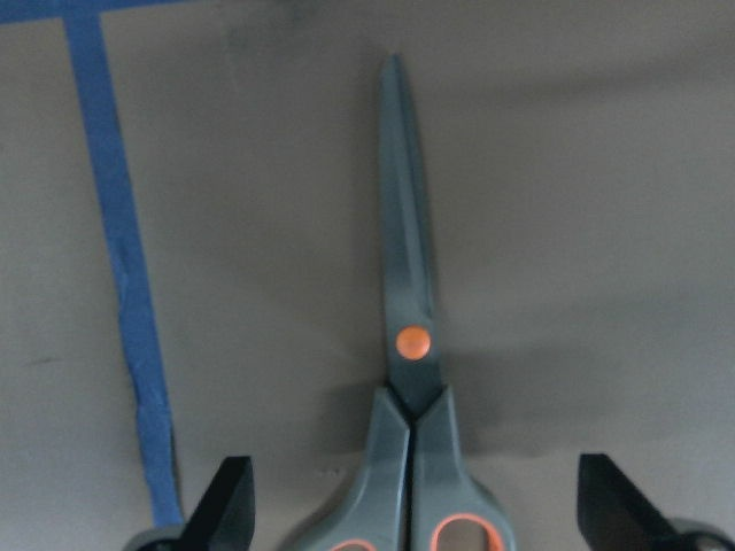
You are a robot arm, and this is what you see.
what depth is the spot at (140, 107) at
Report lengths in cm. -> approx. 14.2 centimeters
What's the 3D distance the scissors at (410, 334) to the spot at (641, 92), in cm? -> approx. 9.3 centimeters
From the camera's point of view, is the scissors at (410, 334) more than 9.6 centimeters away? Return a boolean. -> true
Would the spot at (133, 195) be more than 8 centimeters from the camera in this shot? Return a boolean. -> true
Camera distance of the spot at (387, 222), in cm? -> approx. 14.8 centimeters
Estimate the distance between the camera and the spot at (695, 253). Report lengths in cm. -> approx. 15.5 centimeters
